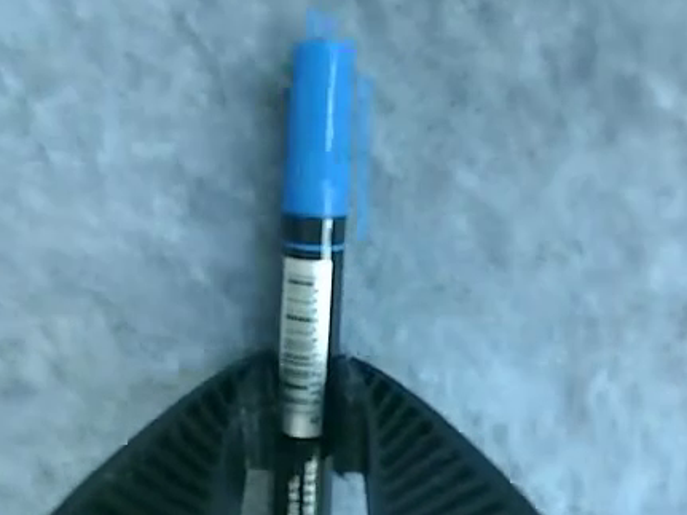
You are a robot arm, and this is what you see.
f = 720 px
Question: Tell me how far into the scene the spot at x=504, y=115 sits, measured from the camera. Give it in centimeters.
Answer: 11.1 cm.

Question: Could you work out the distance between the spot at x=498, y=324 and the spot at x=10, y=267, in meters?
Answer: 0.081 m.

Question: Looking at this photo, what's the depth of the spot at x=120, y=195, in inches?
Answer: 4.5 in.

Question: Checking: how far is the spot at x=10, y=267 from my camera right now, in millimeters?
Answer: 118 mm.

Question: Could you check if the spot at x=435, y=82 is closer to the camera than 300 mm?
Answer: Yes.

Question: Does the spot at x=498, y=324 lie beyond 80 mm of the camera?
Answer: Yes.

